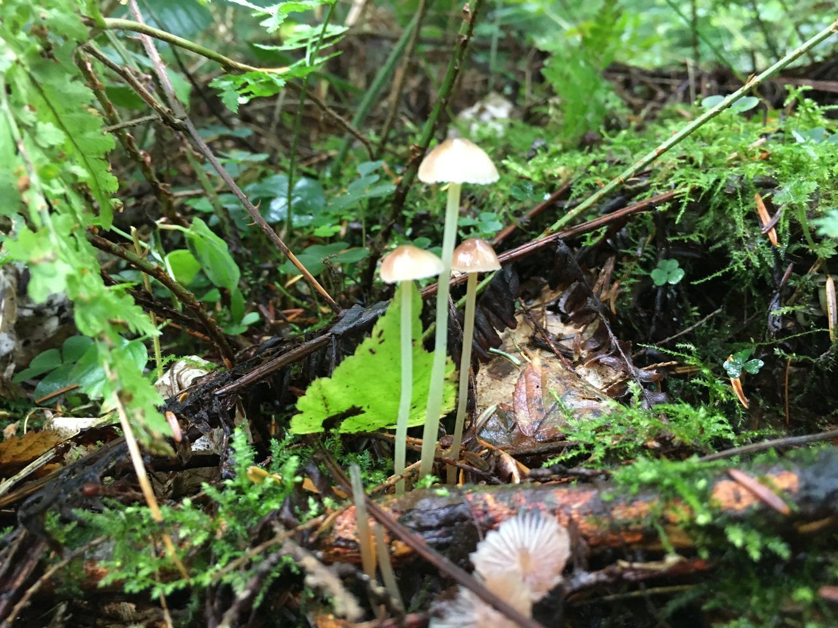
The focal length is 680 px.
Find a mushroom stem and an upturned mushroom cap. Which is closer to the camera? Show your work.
Mushroom stem: at (439, 335), depth ≈ 17.3 cm
Upturned mushroom cap: at (526, 552), depth ≈ 14.2 cm
Comparison: 14.2 < 17.3
Answer: upturned mushroom cap
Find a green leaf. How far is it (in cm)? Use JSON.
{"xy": [373, 381], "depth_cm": 17.6}
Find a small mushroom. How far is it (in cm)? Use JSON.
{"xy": [452, 173], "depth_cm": 16.2}
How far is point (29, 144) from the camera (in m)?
0.154
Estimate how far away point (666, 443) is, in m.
0.174
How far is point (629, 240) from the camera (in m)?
0.248
